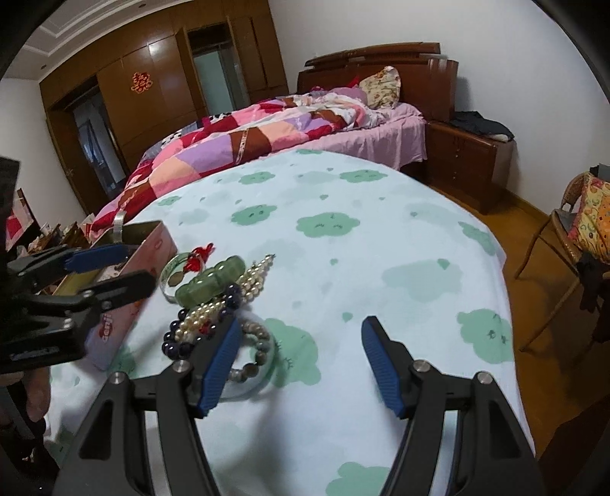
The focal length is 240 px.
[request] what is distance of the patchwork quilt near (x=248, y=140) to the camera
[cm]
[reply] About 93.1 cm
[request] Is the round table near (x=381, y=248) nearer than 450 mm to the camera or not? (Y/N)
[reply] Y
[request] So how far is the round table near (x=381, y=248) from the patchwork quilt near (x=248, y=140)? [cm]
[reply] About 94.1 cm
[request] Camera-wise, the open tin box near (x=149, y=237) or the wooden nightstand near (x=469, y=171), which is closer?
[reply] The open tin box
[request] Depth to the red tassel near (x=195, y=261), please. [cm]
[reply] About 25.3 cm
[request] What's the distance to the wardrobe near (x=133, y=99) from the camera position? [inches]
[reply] About 75.5 in
